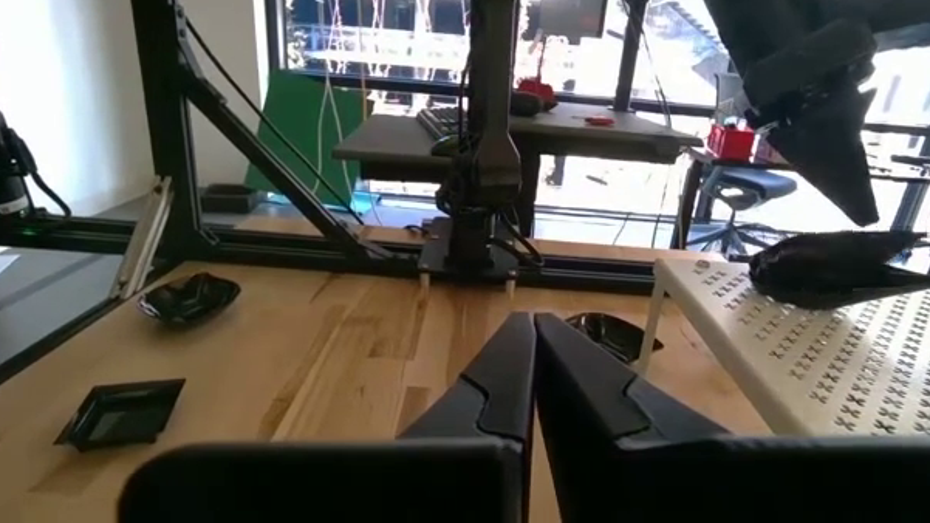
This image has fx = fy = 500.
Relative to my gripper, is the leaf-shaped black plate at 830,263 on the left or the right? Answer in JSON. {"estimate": "right"}
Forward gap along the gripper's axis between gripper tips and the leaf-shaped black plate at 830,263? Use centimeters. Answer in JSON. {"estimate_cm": 16.9}
